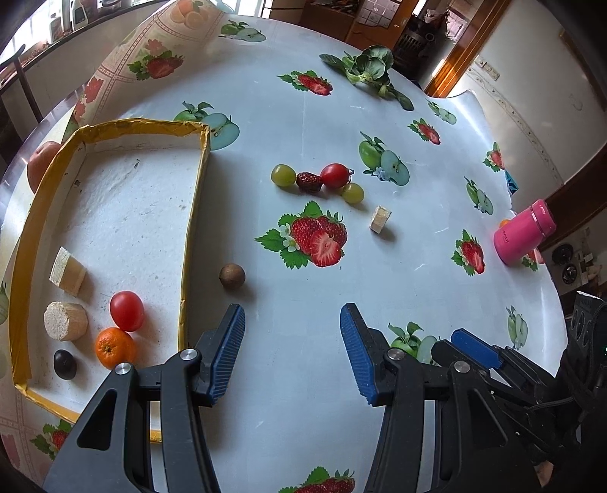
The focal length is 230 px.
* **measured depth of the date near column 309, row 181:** 24.0 cm.
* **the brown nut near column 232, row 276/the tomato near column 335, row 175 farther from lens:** The tomato.
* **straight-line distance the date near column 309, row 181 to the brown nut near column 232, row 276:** 13.0 cm.
